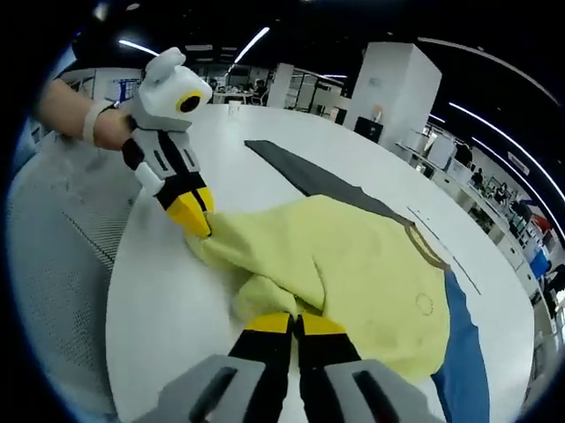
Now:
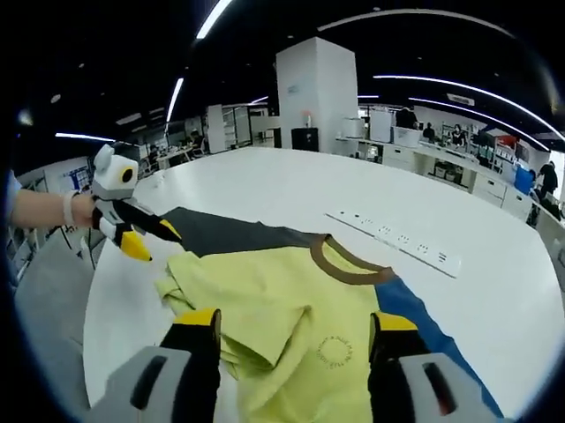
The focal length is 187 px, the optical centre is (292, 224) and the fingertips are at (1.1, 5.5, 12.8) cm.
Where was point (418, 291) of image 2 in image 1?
[462, 288]
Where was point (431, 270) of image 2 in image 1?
[468, 281]
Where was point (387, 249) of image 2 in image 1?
[445, 252]
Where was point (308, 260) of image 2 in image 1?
[404, 234]
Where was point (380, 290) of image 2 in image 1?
[446, 276]
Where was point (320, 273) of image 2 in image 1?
[412, 247]
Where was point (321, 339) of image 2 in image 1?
[417, 293]
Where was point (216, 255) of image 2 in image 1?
[330, 199]
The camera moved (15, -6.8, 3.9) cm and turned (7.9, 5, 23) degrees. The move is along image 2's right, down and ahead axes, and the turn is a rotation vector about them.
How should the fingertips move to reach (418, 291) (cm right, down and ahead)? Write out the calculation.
In image 1: (462, 288)
Lens distortion: too large to triangulate
Depth ≈ 20.0 cm
Right of the camera ≈ 17.0 cm
Down from the camera ≈ 9.0 cm
Offset = (right, down, depth) - fingertips = (17.0, 9.0, 20.0) - (1.1, 5.5, 12.8) = (15.9, 3.5, 7.2) cm
Would the fingertips close on that exact spot? no
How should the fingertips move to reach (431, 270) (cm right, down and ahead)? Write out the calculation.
In image 1: (468, 281)
Lens distortion: too large to triangulate
Depth ≈ 22.6 cm
Right of the camera ≈ 21.6 cm
Down from the camera ≈ 7.2 cm
Offset = (right, down, depth) - fingertips = (21.6, 7.2, 22.6) - (1.1, 5.5, 12.8) = (20.5, 1.7, 9.8) cm
Would the fingertips close on that exact spot? no
